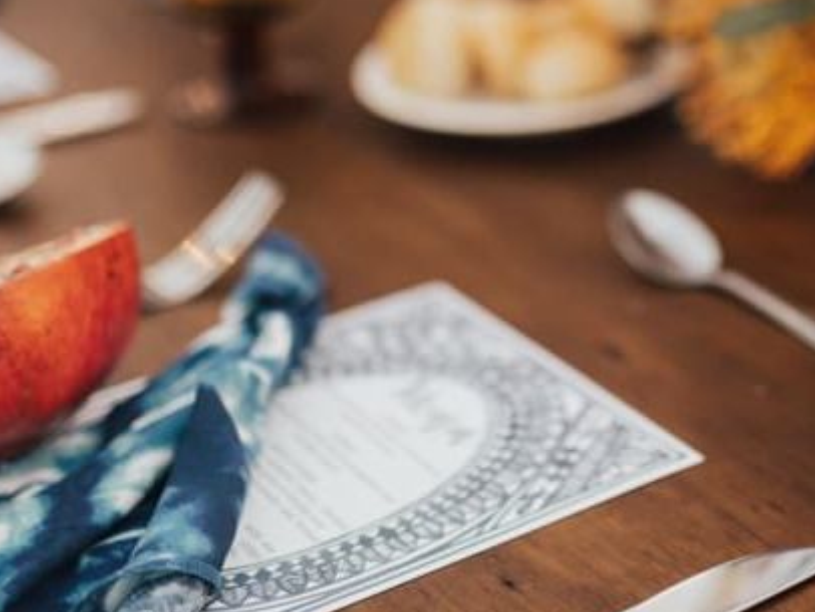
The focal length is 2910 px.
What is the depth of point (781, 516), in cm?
89.5
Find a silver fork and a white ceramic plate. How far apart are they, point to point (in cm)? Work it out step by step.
Silver fork: at (213, 243), depth: about 108.8 cm
White ceramic plate: at (514, 111), depth: about 116.3 cm
Gap in the image plane: about 12.0 cm
Depth gap = 116.3 - 108.8 = 7.5 cm
Total distance = sqrt(gap in the image plane^2 + depth gap^2) = sqrt(12.0^2 + 7.5^2) = 14.2 cm
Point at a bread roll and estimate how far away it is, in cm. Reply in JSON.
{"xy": [430, 41], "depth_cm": 118.7}
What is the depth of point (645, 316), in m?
1.021
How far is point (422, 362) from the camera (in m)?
0.995
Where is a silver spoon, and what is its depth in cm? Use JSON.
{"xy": [703, 267], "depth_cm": 103.9}
